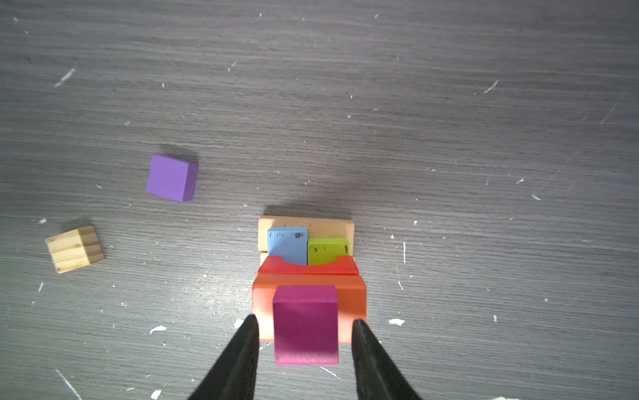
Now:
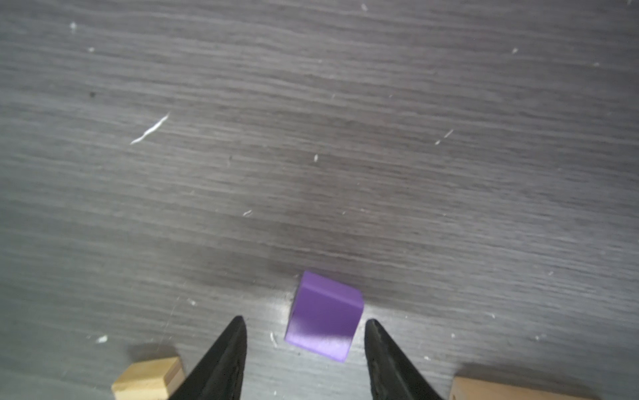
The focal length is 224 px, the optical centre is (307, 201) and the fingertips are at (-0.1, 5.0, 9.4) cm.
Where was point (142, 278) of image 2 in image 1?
[66, 173]
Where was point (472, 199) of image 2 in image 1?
[253, 101]
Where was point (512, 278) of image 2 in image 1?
[284, 147]
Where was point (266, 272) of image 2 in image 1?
[142, 160]
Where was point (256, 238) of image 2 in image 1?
[134, 139]
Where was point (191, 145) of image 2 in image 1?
[90, 84]
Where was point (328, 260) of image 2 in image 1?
[178, 148]
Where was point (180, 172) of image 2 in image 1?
[84, 102]
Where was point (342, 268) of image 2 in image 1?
[186, 152]
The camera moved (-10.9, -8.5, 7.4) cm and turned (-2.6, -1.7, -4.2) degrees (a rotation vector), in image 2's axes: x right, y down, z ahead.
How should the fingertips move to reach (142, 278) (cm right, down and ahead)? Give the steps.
Same point in image 1: (66, 173)
Lens distortion: small
With the camera's turn undone = (66, 173) rotated by (2.6, 1.7, 4.2) degrees = (81, 147)
Disparity in y = 147 - 278 = -131 px
Pixels from centre = 147 - 201 = -54 px
Depth = (focal length * move down - pixels from centre * move ahead) / disparity = (224 * (-8.5) - (-54) * 7.4) / (-131) = (-1904 - (-399.6)) / (-131) = -1504.4 / (-131) = 11.5 cm
Right of the camera ≈ -8.4 cm
Down from the camera ≈ 3.7 cm
Offset = (right, down, depth) - fingertips = (-8.4, 3.7, 11.5) - (-0.1, 5.0, 9.4) = (-8.3, -1.3, 2.1) cm
Between the fingers? no
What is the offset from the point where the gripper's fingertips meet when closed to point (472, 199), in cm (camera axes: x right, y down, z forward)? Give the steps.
Same point in image 1: (253, 101)
Lens distortion: small
With the camera's turn undone = (253, 101) rotated by (2.6, 1.7, 4.2) degrees = (267, 86)
Disparity in x = 267 - 472 = -205 px
Pixels from centre = 267 - 307 = -40 px
Depth = (focal length * move right - pixels from centre * move ahead) / disparity = (224 * (-10.9) - (-40) * 7.4) / (-205) = (-2441.6 - (-296)) / (-205) = -2145.6 / (-205) = 10.5 cm
Right of the camera = (x - centre x) * depth / focal length = (472 - 307) * 10.5 / 224 = 7.7 cm
Down from the camera = (y - centre y) * depth / focal length = (199 - 201) * 10.5 / 224 = -0.1 cm
Offset = (right, down, depth) - fingertips = (7.7, -0.1, 10.5) - (-0.1, 5.0, 9.4) = (7.8, -5.1, 1.1) cm
Between the fingers? no
